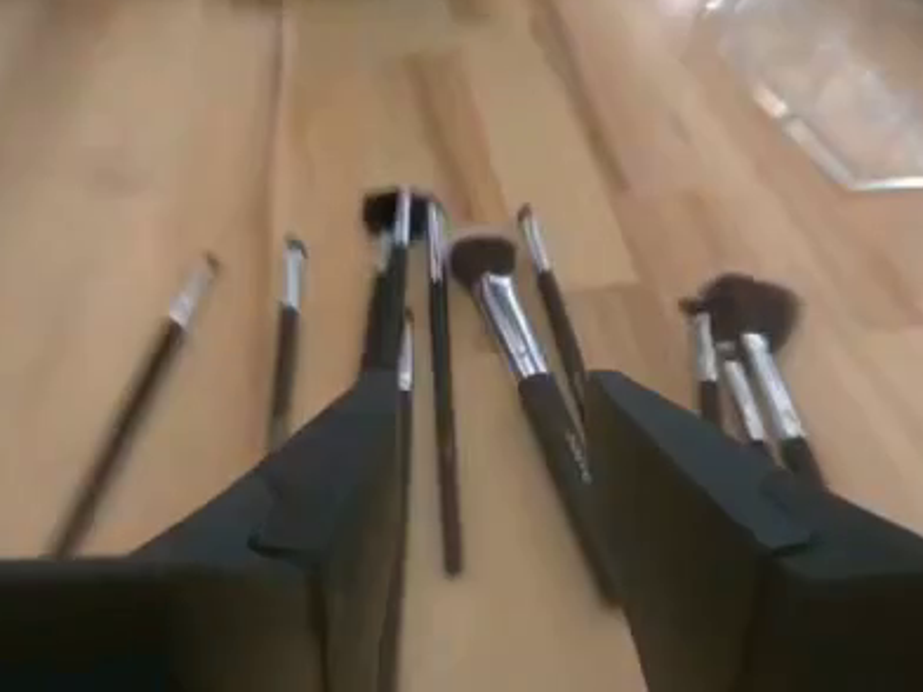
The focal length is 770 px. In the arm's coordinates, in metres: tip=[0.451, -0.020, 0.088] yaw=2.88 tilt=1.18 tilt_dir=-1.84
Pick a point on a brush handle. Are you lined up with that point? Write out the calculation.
Brush handle: at (545, 410)
Spot straight below the gripper: (461, 676)
Offset right in the image: about 0.027 m
Offset up in the image: about 0.074 m
Image right, in the arm's axes = (cos(yaw), sin(yaw)) = (cos(2.88), sin(2.88)) = (-0.966, 0.259)
Image up, in the arm's axes = (-sin(yaw), cos(yaw)) = (-0.259, -0.966)
Move = offset right * image right + offset up * image up = 0.027 * (-0.966, 0.259) + 0.074 * (-0.259, -0.966) = (-0.045, -0.064) m
New position = tip + move = (0.451, -0.020) + (-0.045, -0.064) = (0.406, -0.084) m
Distance to move = sqrt((-0.045)^2 + (-0.064)^2) = 0.078 m
Lined up (within 0.02 m)? 0.078 >= 0.02, so no
